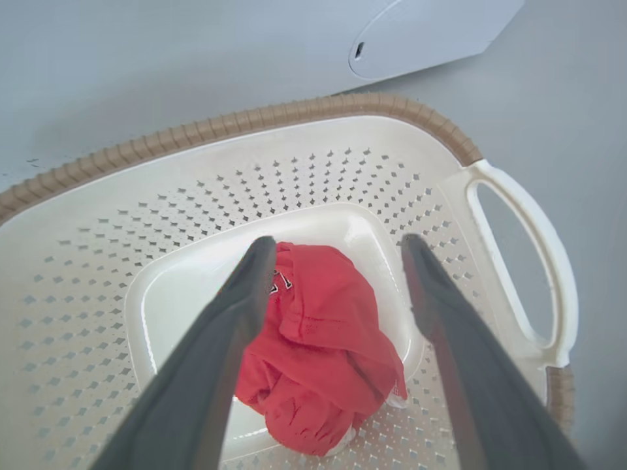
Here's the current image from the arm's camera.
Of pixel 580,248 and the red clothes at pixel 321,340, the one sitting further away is pixel 580,248.
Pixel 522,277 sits 311 millimetres from the camera.
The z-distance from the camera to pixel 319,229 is 319 millimetres.
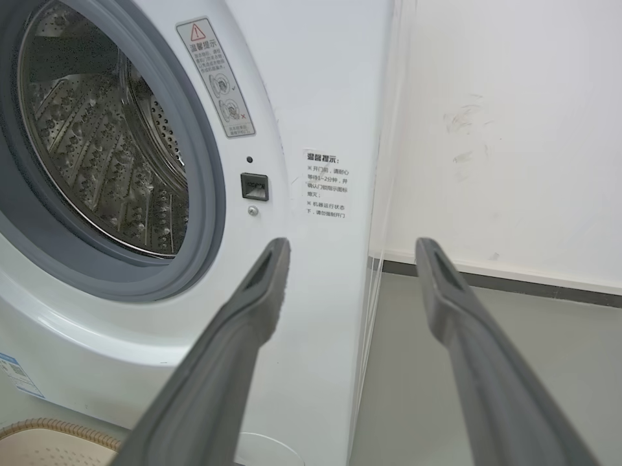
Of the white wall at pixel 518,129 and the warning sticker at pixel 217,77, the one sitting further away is the white wall.
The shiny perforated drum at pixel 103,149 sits 665 millimetres from the camera.
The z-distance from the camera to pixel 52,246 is 419 millimetres.
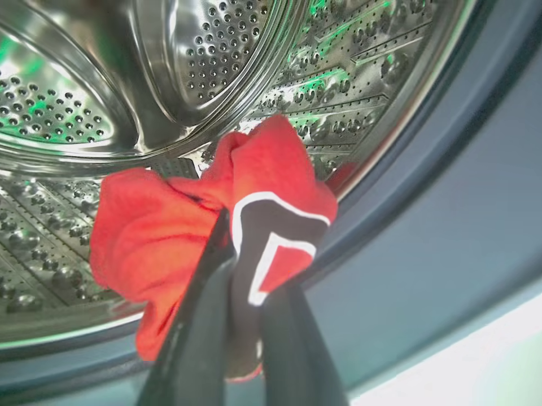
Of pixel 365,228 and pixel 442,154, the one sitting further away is pixel 365,228.
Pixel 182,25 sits 332 millimetres from the camera.
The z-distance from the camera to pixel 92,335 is 166 millimetres.
